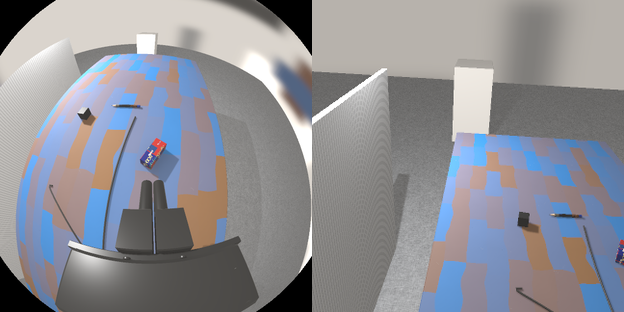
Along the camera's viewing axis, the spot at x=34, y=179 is 199 millimeters out.
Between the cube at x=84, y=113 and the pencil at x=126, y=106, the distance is 126 millimeters.
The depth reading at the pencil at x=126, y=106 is 307 millimeters.
